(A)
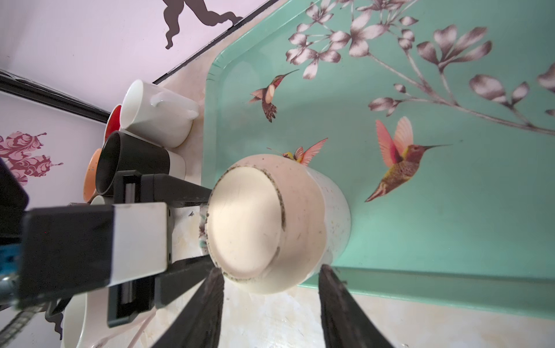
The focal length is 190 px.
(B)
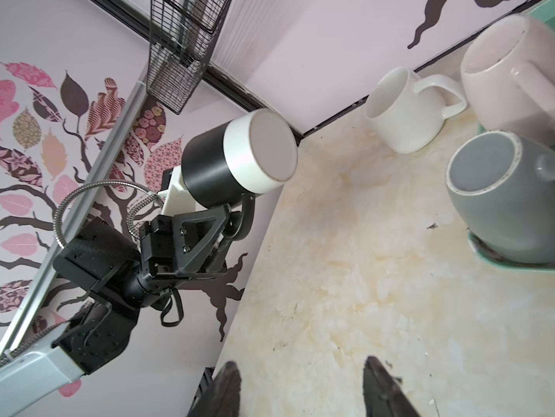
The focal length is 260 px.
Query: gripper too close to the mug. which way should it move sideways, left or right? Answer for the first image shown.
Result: right
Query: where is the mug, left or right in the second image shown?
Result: right
